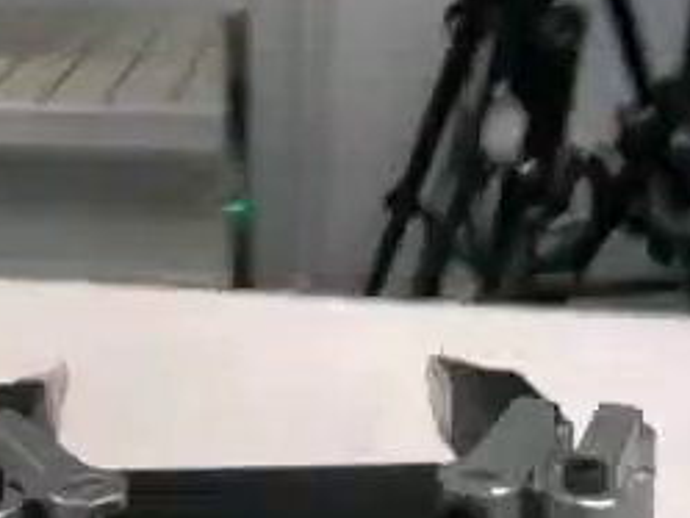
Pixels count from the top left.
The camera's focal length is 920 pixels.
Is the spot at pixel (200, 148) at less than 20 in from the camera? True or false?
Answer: false
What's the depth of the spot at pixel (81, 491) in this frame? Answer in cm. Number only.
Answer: 14.1
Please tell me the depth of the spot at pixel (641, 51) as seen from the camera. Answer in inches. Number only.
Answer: 34.9
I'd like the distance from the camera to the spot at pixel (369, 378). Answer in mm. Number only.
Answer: 344
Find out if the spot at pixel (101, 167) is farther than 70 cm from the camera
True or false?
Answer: true
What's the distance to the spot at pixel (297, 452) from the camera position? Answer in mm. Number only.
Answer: 308
